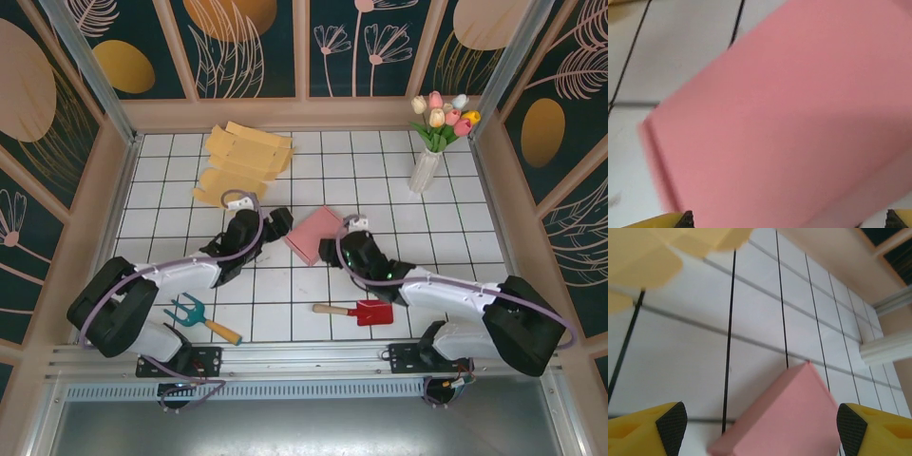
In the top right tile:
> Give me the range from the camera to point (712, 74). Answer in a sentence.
Measured from the camera, point (712, 74) is 7.8 in away.
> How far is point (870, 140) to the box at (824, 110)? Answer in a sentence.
In the real scene, point (870, 140) and the box at (824, 110) are separated by 1.0 in, point to point.
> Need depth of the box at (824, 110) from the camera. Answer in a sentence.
The depth of the box at (824, 110) is 6.4 in.
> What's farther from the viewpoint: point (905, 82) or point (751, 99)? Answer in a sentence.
Of point (905, 82) and point (751, 99), the one farther from the camera is point (751, 99).
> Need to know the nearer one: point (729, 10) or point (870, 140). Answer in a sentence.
Comparing point (729, 10) with point (870, 140), the nearer to the camera is point (870, 140).
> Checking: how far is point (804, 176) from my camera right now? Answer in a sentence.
Point (804, 176) lies at roughly 6.2 in from the camera.
